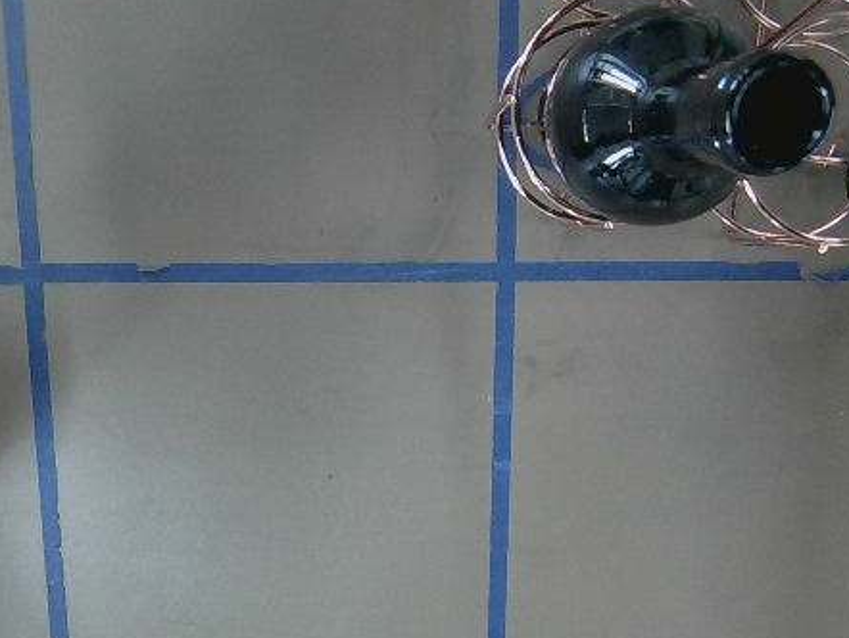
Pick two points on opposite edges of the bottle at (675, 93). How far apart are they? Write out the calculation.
Actual size ≈ 6.6 cm
Edges: (634, 12), (727, 194)
Size in pixels = √((727 - 634)² + (194 - 12)²) = 204 px
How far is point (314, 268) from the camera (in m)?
0.46
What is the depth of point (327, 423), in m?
0.47
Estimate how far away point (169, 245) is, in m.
0.45
